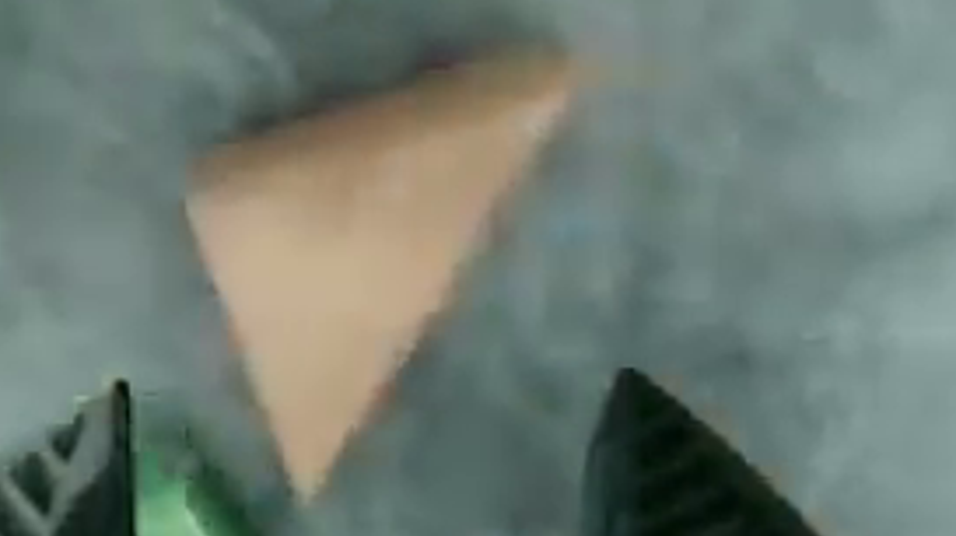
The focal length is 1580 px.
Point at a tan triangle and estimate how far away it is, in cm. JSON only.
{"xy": [351, 222], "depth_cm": 13.1}
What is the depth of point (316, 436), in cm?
13.9
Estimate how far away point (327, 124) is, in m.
0.133
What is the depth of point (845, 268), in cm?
14.7
